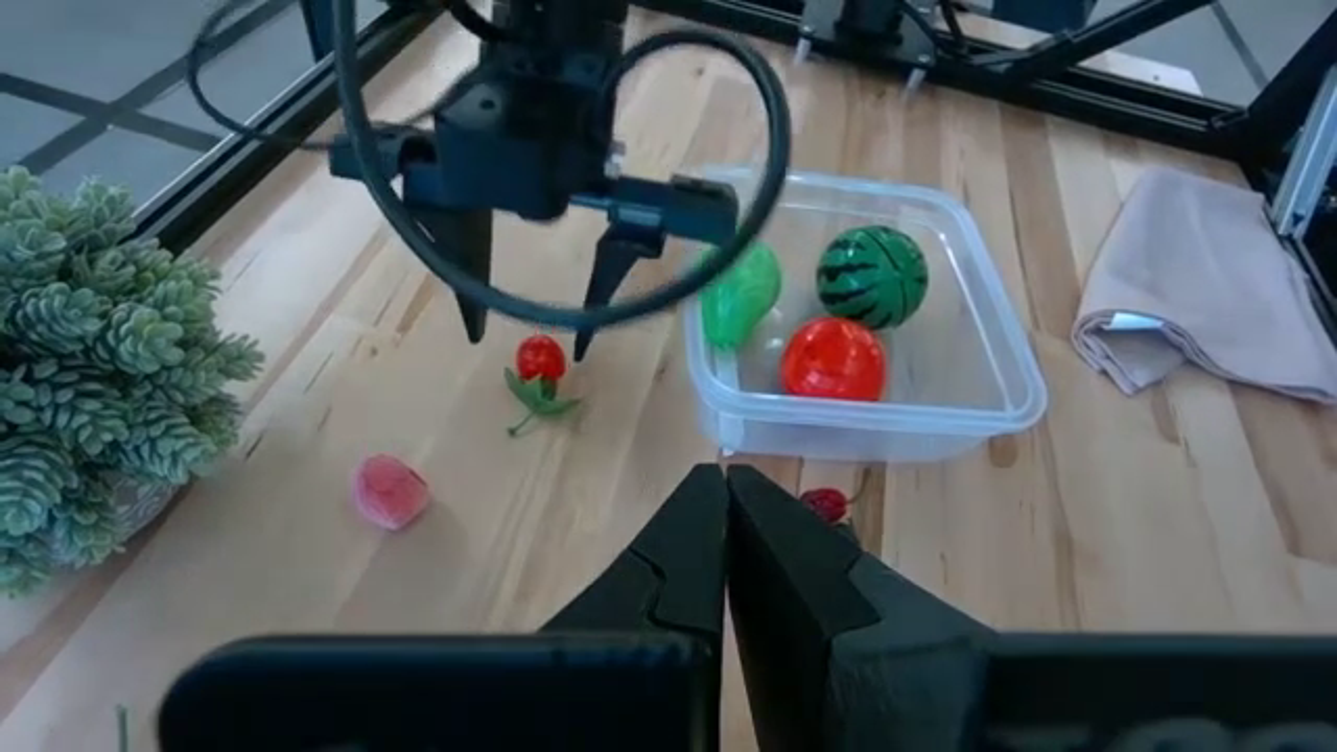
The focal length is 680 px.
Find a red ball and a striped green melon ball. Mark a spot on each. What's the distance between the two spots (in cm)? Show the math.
Red ball: at (834, 358), depth ≈ 33.9 cm
Striped green melon ball: at (872, 274), depth ≈ 36.3 cm
Difference in the image plane ≈ 5.3 cm
Depth difference = 36.3 - 33.9 = 2.4 cm
Total distance = √(difference in the image plane² + depth difference²) = √(5.3² + 2.4²) = 5.8 cm
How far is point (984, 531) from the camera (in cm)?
33.9
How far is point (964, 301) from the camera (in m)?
0.390
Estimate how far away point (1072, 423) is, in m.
0.393
